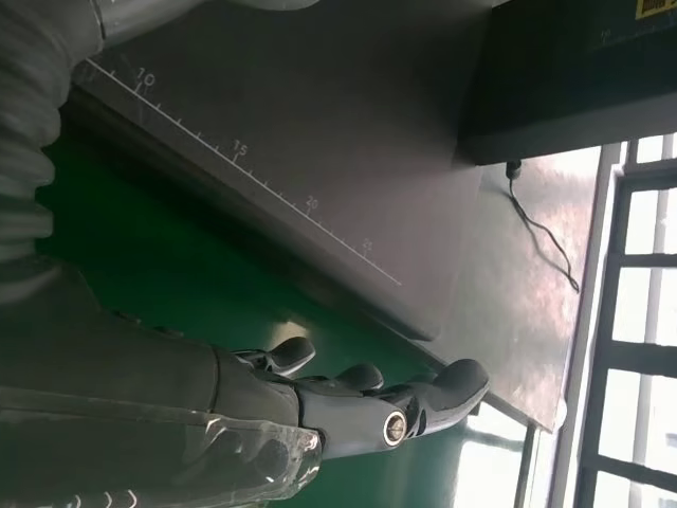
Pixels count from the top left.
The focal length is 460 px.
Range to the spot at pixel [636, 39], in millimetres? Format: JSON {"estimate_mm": 263}
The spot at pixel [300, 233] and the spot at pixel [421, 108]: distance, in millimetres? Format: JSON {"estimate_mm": 140}
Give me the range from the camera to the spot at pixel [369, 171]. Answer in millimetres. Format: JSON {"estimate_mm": 276}
